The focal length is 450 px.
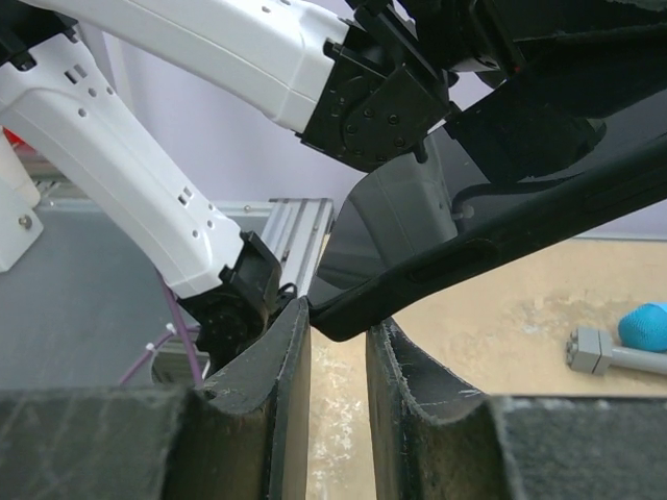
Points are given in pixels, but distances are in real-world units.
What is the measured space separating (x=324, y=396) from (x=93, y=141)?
0.990 feet

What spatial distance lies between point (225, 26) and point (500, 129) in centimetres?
17.2

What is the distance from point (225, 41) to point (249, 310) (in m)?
0.211

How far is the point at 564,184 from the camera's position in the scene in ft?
0.271

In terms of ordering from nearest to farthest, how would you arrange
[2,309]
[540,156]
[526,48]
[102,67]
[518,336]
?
[540,156] < [526,48] < [518,336] < [2,309] < [102,67]

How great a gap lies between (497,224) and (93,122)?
0.291 meters

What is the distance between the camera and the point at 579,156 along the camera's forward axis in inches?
3.36

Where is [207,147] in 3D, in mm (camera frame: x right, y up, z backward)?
(-184, 150, -670)

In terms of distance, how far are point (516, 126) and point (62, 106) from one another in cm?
27.9

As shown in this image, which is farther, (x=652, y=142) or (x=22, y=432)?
(x=652, y=142)

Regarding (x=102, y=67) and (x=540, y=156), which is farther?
(x=102, y=67)

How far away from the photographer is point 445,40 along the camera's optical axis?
225mm

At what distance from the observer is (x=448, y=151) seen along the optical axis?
0.426ft

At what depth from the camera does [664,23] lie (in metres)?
0.091

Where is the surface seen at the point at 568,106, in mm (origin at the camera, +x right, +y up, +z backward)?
(54, 33, -101)

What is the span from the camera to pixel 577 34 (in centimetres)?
11.3

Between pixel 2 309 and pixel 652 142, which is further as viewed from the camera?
pixel 2 309

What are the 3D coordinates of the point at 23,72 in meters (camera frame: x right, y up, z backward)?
(-0.181, 0.103, -0.267)

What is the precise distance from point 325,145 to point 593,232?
0.501m

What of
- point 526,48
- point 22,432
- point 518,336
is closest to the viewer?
point 22,432

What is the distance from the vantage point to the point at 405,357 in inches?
3.98

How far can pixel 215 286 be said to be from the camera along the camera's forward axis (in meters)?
0.362

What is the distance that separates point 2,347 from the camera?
535 mm
